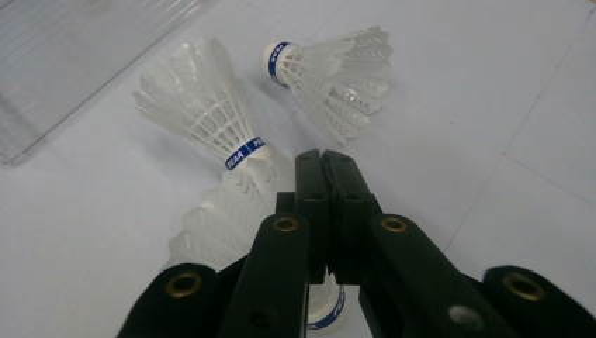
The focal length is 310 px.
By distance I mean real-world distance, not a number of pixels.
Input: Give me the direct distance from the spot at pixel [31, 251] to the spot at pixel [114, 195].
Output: Roughly 54 millimetres in a straight line.
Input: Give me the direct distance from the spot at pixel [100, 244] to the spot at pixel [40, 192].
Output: Roughly 57 millimetres in a straight line.
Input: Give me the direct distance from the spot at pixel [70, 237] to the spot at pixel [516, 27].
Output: Roughly 327 millimetres in a straight line.
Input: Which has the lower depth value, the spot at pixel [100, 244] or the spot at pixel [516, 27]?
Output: The spot at pixel [100, 244] is closer to the camera.
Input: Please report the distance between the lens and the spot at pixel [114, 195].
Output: Approximately 187 millimetres.
